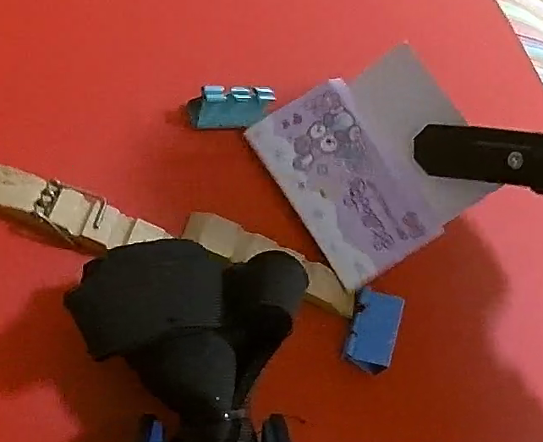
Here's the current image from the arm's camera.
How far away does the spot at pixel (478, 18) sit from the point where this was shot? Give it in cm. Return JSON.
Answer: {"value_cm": 31.3}
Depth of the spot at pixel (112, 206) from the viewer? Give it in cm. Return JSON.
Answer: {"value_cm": 14.1}
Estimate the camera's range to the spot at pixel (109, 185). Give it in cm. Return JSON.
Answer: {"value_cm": 14.8}
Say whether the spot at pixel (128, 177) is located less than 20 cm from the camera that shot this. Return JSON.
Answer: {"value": true}
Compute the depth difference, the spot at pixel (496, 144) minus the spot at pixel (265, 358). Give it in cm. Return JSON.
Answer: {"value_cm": 4.2}
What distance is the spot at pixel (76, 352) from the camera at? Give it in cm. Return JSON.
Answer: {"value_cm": 12.5}
